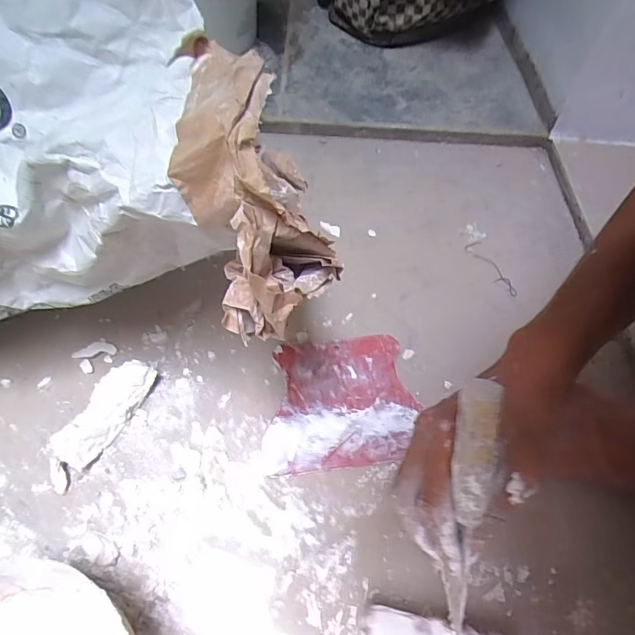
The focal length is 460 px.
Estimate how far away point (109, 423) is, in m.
0.42
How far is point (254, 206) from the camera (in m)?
0.23
